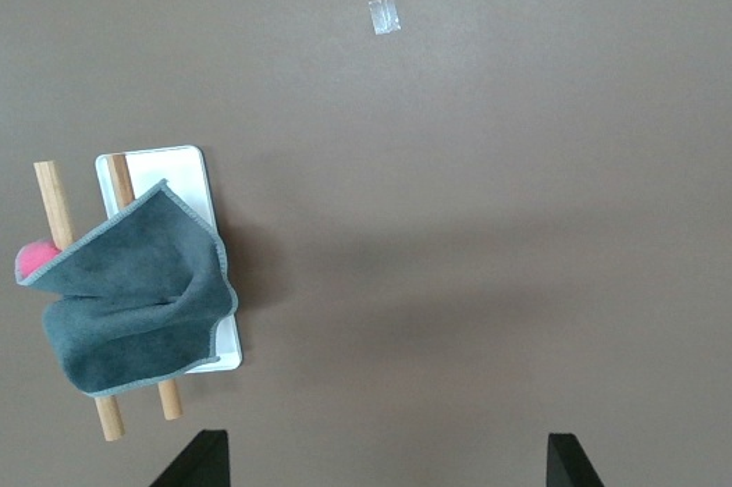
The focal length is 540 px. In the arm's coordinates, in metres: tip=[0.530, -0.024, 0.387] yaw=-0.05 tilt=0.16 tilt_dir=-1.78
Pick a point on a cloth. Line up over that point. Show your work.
Cloth: pixel (146, 292)
Where the gripper would land: (423, 206)
Gap right in the picture ≈ -0.220 m
Gap up in the picture ≈ -0.043 m
Picture right, in the arm's axes = (cos(yaw), sin(yaw)) = (cos(-0.05), sin(-0.05)) = (0.999, -0.050)
Picture up, in the arm's axes = (-sin(yaw), cos(yaw)) = (0.050, 0.999)
Move = gap right * picture right + gap up * picture up = -0.220 * (0.999, -0.050) + (-0.043) * (0.050, 0.999) = (-0.222, -0.032) m
New position = tip + move = (0.530, -0.024) + (-0.222, -0.032) = (0.308, -0.056) m
Distance to move = sqrt((-0.222)^2 + (-0.032)^2) = 0.224 m
Lined up before the move (within 0.02 m)? 0.224 >= 0.02, so no
